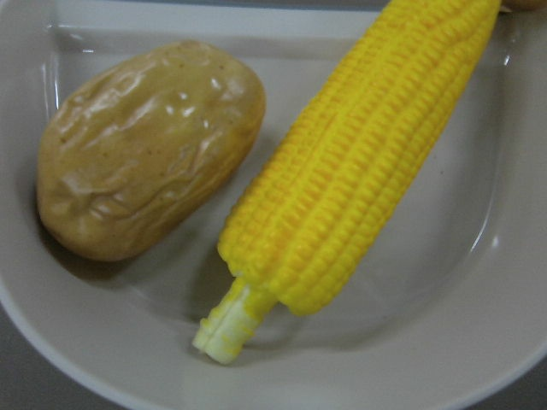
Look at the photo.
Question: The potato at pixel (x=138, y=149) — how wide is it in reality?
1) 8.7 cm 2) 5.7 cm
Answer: 2

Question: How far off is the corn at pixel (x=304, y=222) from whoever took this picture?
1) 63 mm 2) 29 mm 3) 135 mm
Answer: 3

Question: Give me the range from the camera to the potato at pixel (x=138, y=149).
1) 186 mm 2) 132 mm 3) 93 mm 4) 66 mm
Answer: 2

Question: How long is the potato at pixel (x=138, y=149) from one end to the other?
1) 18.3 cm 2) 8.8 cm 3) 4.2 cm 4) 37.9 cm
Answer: 2

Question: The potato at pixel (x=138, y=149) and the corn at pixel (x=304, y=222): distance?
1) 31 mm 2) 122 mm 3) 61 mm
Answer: 3

